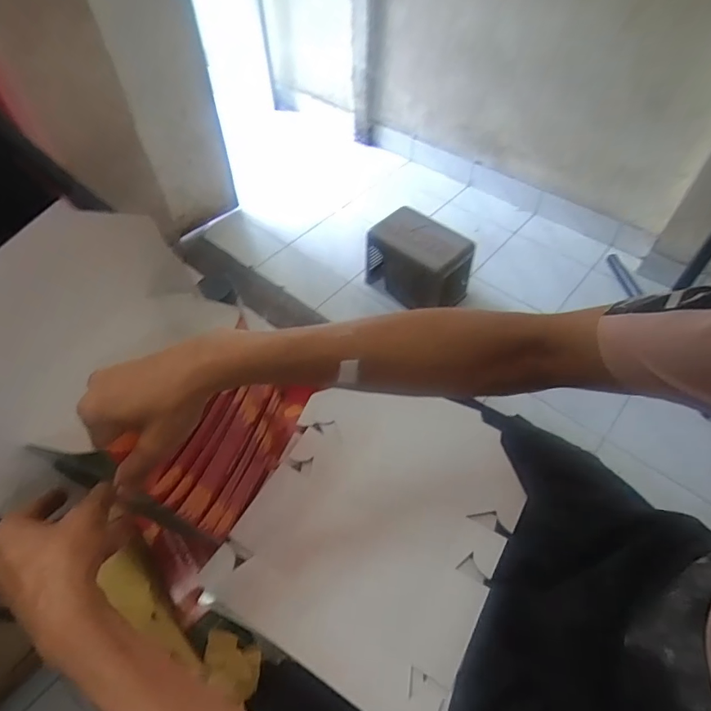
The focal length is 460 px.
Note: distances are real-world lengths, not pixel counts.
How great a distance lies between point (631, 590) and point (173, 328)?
547 mm

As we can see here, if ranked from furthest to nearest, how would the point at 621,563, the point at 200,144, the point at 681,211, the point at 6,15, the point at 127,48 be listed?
1. the point at 200,144
2. the point at 681,211
3. the point at 127,48
4. the point at 6,15
5. the point at 621,563

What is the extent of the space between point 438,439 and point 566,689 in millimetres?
288

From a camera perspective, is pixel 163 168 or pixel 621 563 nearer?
pixel 621 563

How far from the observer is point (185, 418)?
1.088 feet

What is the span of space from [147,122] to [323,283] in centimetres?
71.4

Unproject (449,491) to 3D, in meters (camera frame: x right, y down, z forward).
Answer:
(0.120, 0.173, 0.591)

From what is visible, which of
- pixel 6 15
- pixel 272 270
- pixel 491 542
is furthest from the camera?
pixel 272 270

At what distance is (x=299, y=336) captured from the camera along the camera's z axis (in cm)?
35.0

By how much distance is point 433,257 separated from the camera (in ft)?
4.269

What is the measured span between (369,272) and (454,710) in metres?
1.300

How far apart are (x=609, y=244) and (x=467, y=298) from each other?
1.721 ft

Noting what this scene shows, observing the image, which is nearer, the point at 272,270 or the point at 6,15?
the point at 6,15

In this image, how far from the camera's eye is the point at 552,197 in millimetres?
1661

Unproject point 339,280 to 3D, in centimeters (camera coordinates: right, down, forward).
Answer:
(-5.7, -26.7, 165.6)

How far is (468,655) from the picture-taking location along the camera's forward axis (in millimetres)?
475

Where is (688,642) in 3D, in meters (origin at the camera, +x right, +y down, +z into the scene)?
(0.280, 0.241, 0.390)

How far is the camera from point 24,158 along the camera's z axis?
651mm

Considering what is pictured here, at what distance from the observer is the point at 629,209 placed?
151.9cm

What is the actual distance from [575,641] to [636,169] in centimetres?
142.9

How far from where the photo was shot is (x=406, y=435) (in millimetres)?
627

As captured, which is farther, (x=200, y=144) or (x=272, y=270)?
(x=272, y=270)

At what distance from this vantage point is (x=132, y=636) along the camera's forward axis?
293 mm
